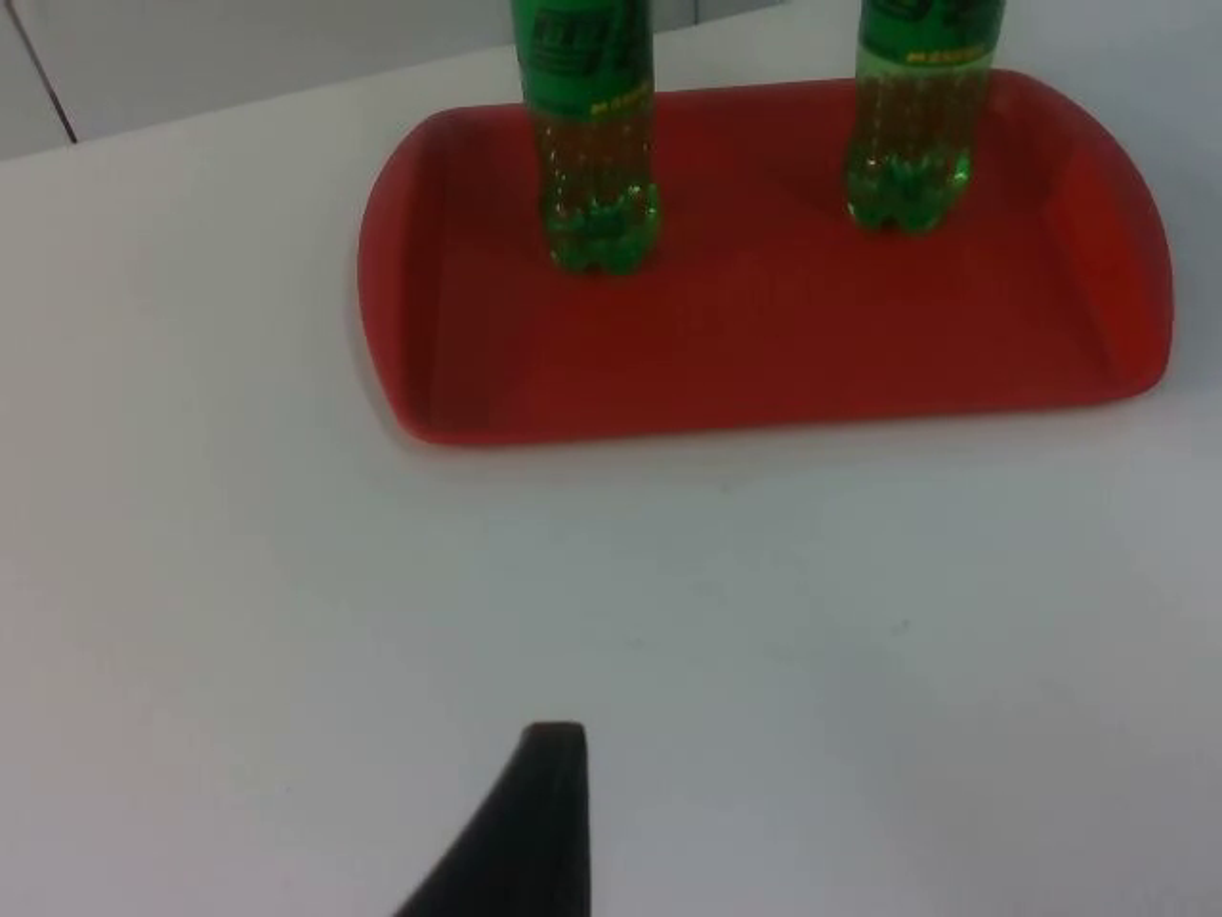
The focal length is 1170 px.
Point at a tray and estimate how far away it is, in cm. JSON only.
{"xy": [770, 314], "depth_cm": 56.5}
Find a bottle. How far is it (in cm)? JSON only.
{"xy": [927, 48], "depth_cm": 52.3}
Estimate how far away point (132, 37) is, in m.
0.66
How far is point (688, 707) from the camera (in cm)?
43.6
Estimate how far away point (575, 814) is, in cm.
9.7
